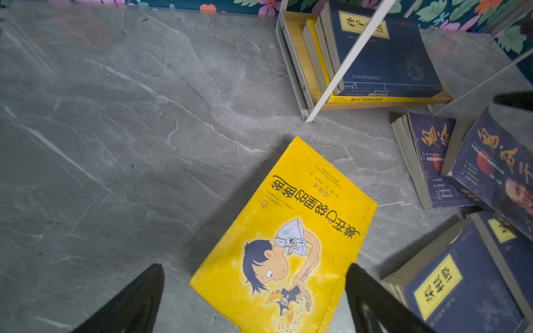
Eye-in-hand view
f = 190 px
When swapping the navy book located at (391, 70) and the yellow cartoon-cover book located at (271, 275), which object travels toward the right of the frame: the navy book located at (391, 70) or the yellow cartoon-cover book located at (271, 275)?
the yellow cartoon-cover book
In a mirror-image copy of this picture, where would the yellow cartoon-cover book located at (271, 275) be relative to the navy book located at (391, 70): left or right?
right
